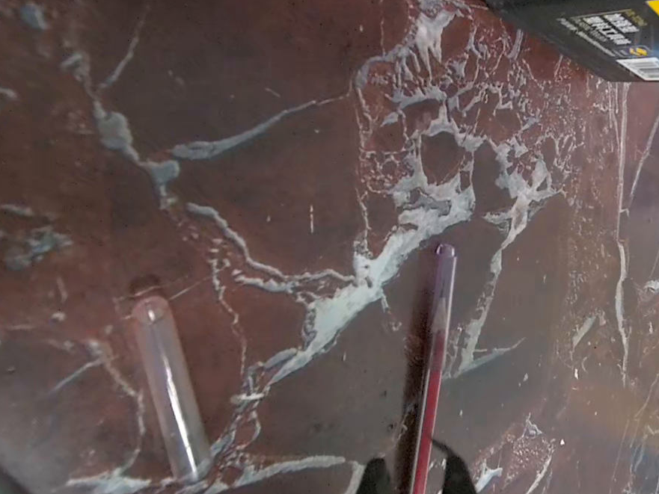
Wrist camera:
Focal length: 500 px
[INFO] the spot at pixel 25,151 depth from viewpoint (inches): 4.7
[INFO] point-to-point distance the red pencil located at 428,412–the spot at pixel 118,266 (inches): 5.2
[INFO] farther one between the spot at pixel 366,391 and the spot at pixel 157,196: spot at pixel 366,391
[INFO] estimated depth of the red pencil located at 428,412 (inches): 8.2
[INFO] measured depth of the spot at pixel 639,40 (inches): 7.3
